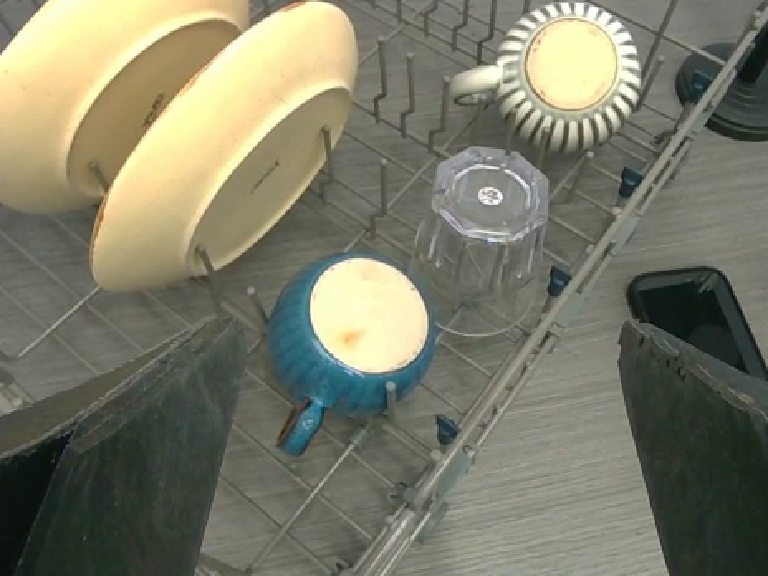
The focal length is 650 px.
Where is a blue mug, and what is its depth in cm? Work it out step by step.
Position in the image: (353, 326)
Endpoints: (275, 375), (426, 296)
Apparent size = √((426 − 275)² + (375 − 296)²) = 170 px
Actual size ≈ 8.5 cm
Distance = focal length × actual size ÷ apparent size = 650 × 8.5 ÷ 170 = 32.5 cm
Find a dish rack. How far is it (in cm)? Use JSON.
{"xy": [308, 537], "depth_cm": 37.0}
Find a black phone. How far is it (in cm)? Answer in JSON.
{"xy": [692, 302], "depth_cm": 45.9}
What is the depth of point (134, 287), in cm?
33.4
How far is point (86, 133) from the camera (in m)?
0.333
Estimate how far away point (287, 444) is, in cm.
30.8
